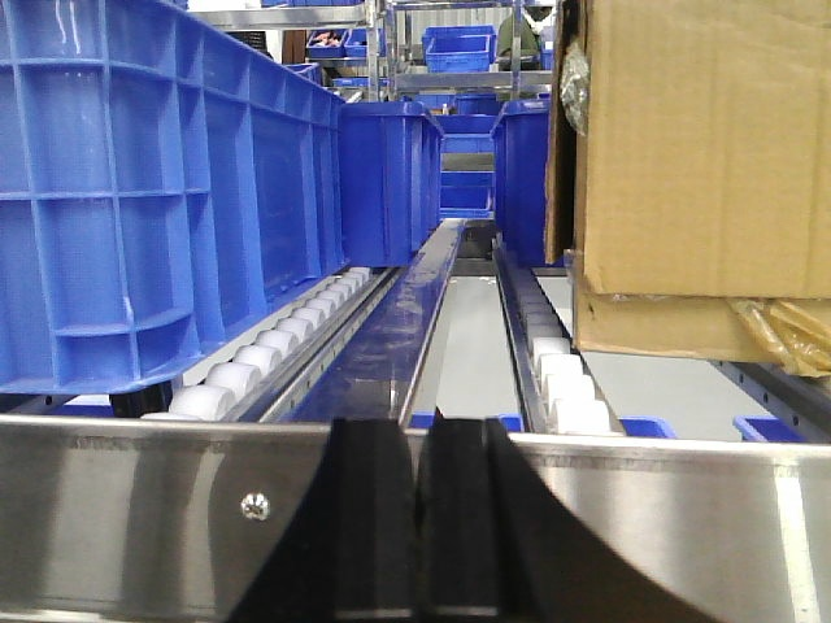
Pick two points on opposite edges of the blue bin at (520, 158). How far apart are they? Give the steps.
True span ≈ 16.5 cm
Edges: (520, 100), (520, 262)
Apparent span = 262 - 100 = 162 px
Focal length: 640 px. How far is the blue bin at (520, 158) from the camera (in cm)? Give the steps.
Distance = focal length × true span / apparent span = 640 × 16.5 / 162 = 65.2 cm
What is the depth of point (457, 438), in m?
0.10
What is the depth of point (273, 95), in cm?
44.1
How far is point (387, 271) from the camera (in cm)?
74.1
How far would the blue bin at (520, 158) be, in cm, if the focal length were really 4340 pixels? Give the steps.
Distance = focal length × true span / apparent span = 4340 × 16.5 / 162 = 442.0 cm
